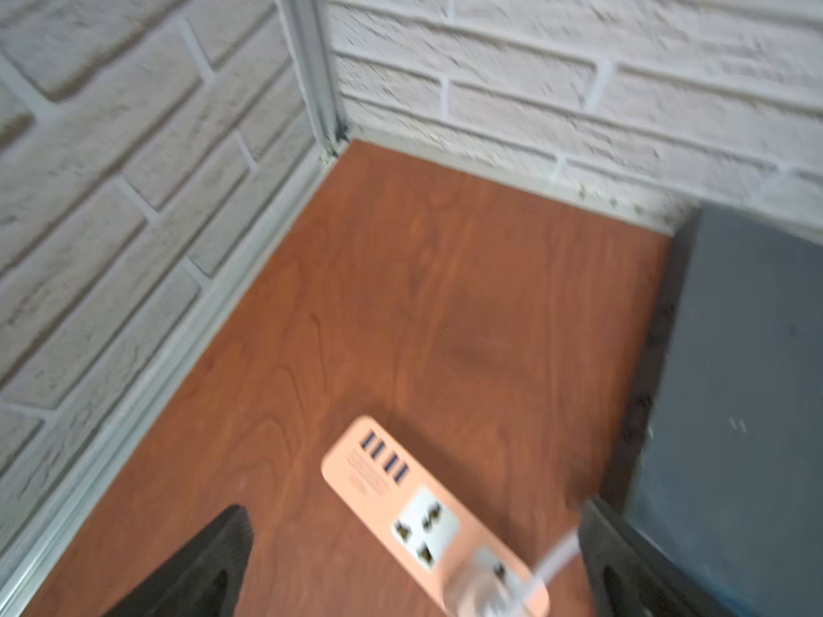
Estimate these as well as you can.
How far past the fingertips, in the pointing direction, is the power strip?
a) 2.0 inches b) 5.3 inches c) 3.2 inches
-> c) 3.2 inches
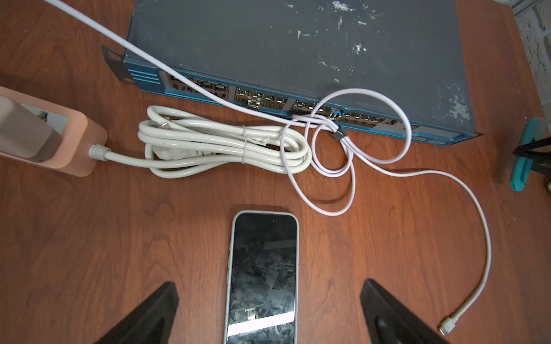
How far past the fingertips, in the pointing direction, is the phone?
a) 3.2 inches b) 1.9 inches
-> a) 3.2 inches
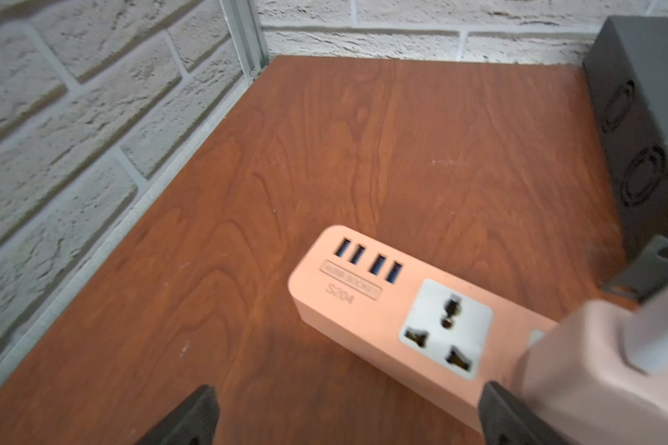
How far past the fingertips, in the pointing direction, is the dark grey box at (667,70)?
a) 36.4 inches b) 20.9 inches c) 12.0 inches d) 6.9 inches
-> d) 6.9 inches
